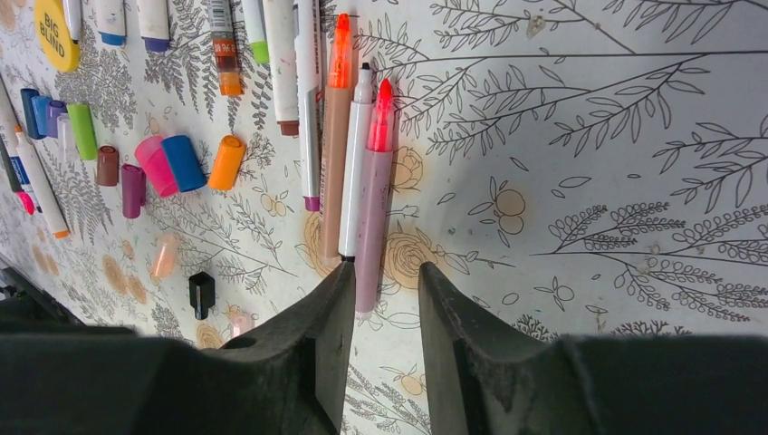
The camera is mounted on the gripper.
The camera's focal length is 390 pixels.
What's the depth to the black cap near (201, 281)?
=> 0.261 m.
What's the depth to the yellow disc?
=> 0.273 m.
What's the depth to the orange cap near (230, 154)?
=> 0.202 m.
What's the depth to the blue cap near (177, 145)?
=> 0.222 m.
Does the direction the gripper faces take it within 0.05 m of the orange cap near (230, 154)? Reply YES or NO.
=> NO.
